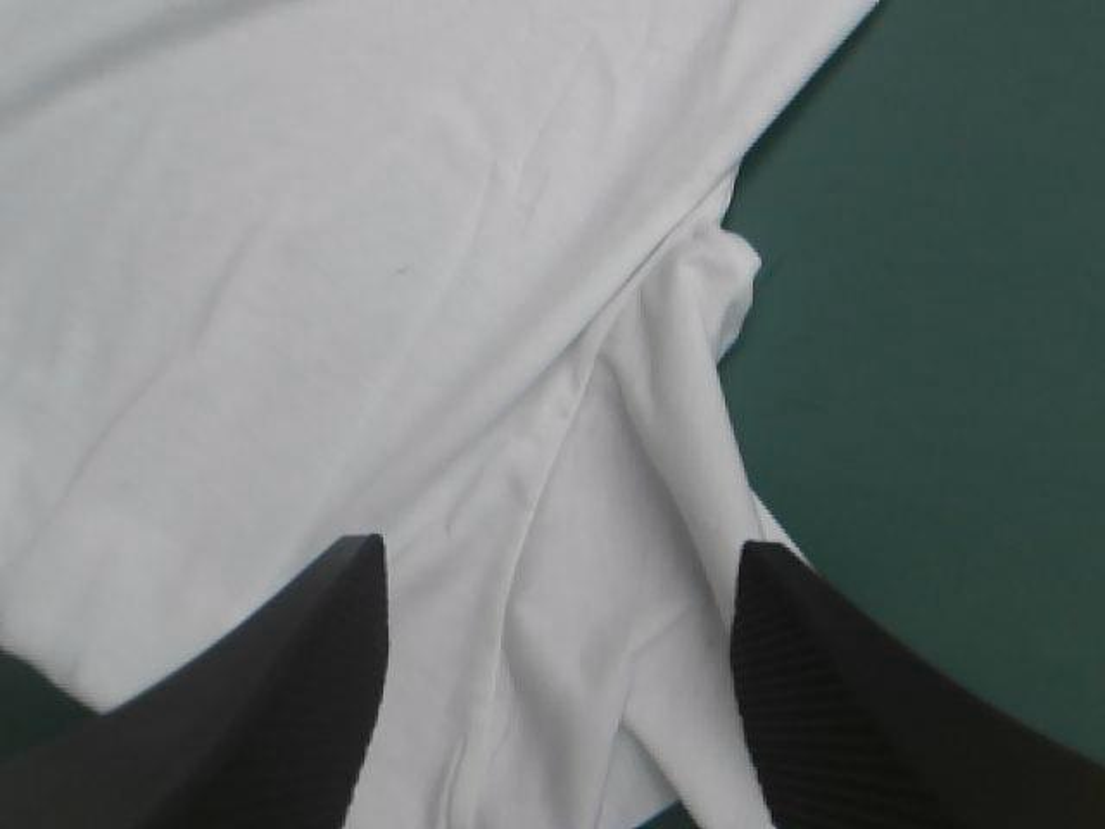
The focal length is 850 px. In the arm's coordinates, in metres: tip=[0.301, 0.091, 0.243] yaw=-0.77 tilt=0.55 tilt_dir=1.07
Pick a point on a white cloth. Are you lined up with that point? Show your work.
White cloth: at (354, 266)
Where the gripper would land: (629, 558)
Error right in the picture ≈ -0.100 m
Error up in the picture ≈ 0.101 m
Picture right, in the arm's axes = (cos(yaw), sin(yaw)) = (cos(-0.77), sin(-0.77)) = (0.718, -0.696)
Picture up, in the arm's axes = (-sin(yaw), cos(yaw)) = (0.696, 0.718)
Move = error right * picture right + error up * picture up = -0.100 * (0.718, -0.696) + 0.101 * (0.696, 0.718) = (-0.002, 0.142) m
Goal = tip + move = (0.301, 0.091) + (-0.002, 0.142) = (0.299, 0.233) m
Length of the move = sqrt((-0.002)^2 + 0.142^2) = 0.142 m
Lined up (within 0.02 m)? 0.142 >= 0.02, so no
